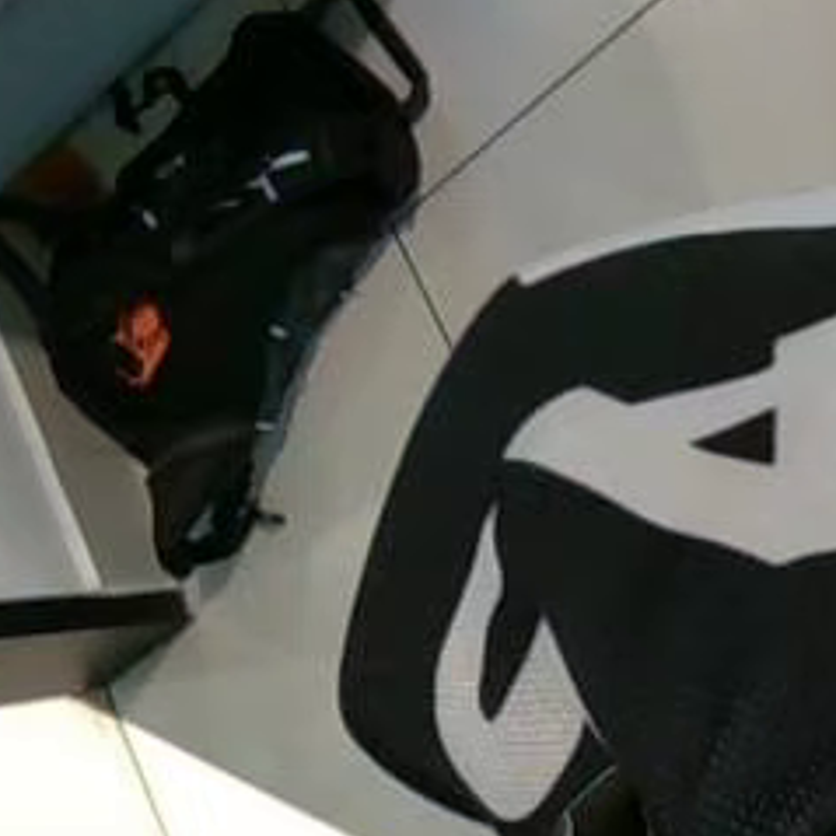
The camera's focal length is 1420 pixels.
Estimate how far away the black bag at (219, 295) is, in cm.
110.7
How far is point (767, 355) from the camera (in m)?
0.147
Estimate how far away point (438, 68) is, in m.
1.028
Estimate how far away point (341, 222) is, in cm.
101.6
